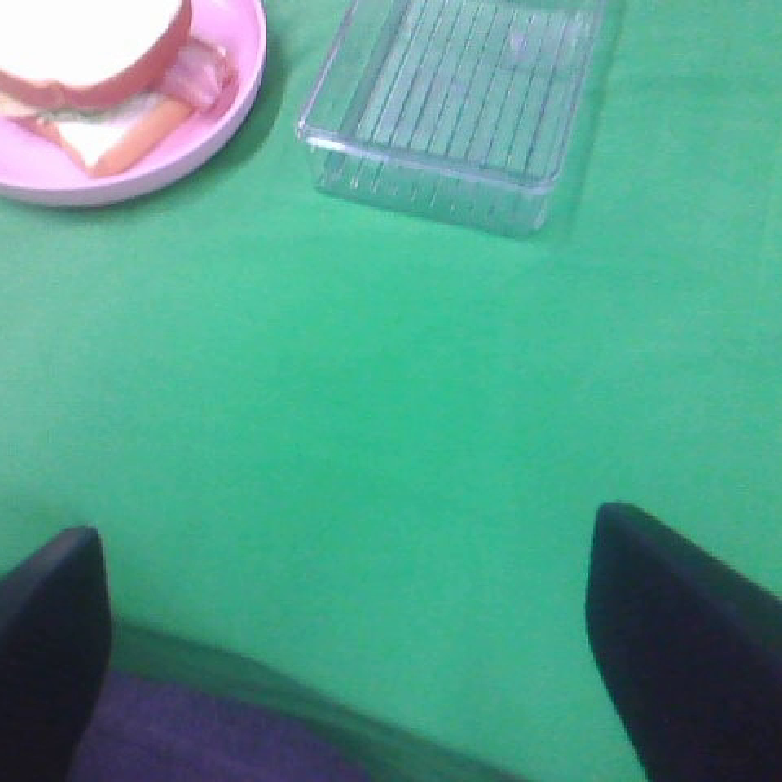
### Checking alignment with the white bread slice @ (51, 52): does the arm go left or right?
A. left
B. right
A. left

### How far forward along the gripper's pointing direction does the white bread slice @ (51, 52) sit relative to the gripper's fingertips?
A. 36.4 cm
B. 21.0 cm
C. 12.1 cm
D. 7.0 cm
A. 36.4 cm

